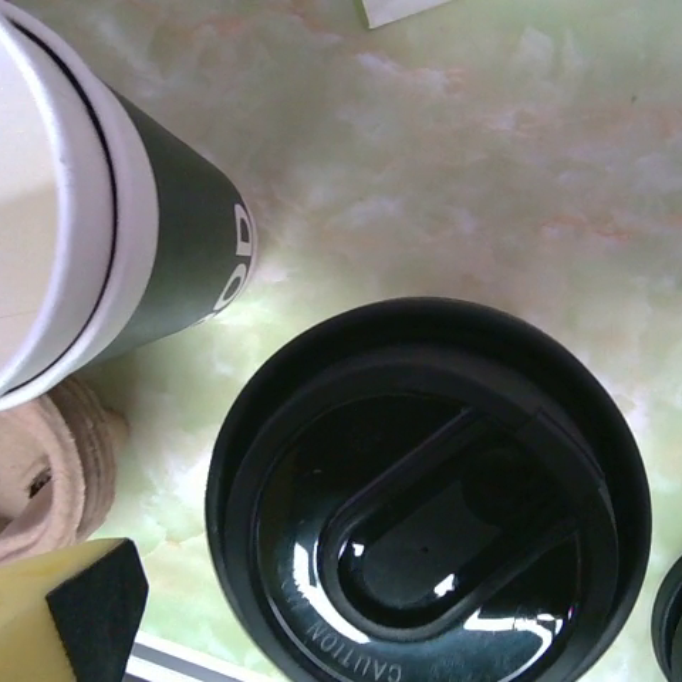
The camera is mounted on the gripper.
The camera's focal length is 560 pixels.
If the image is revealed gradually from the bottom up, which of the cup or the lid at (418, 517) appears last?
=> the cup
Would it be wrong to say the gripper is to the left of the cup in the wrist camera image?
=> yes
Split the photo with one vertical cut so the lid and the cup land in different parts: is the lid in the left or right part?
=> right
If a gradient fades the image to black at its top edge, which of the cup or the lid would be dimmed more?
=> the cup
